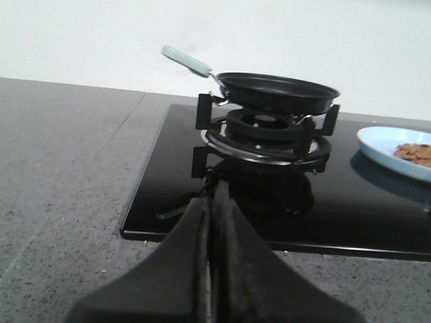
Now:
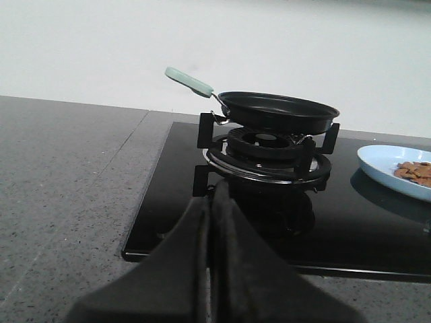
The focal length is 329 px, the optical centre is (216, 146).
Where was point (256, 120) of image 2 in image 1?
[256, 100]
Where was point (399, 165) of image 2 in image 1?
[398, 146]
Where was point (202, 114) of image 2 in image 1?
[200, 95]
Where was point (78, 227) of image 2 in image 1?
[76, 206]
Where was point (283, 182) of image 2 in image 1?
[283, 163]
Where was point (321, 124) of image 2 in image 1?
[321, 104]
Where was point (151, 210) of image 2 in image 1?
[149, 190]
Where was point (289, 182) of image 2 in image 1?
[289, 162]
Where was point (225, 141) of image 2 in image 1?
[224, 123]
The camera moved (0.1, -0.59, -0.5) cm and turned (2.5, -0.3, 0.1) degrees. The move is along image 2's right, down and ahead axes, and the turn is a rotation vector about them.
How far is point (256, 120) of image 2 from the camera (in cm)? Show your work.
Same point in image 1: (256, 100)
Lens distortion: small
Without the rotation = (256, 100) rotated by (-2.5, 0.3, -0.1) degrees = (257, 114)
Disparity in y = 114 - 120 = -6 px, too small to triangulate
Depth ≈ 39.3 cm
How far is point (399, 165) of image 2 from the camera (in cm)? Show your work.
Same point in image 1: (398, 146)
Lens distortion: small
Without the rotation = (398, 146) rotated by (-2.5, 0.3, -0.1) degrees = (400, 160)
Disparity in y = 160 - 165 = -5 px, too small to triangulate
Depth ≈ 51.5 cm
